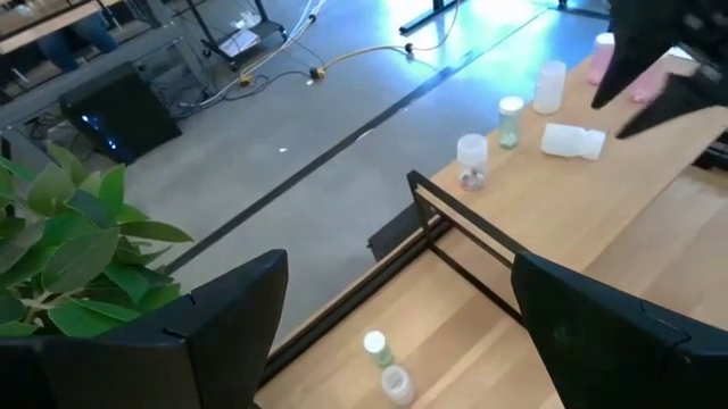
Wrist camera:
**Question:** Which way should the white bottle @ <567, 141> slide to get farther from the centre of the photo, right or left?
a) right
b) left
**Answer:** a

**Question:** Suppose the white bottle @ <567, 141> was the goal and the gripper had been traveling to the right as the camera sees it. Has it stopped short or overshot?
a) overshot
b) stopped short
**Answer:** b

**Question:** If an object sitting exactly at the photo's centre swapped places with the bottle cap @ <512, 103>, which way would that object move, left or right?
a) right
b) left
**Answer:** a

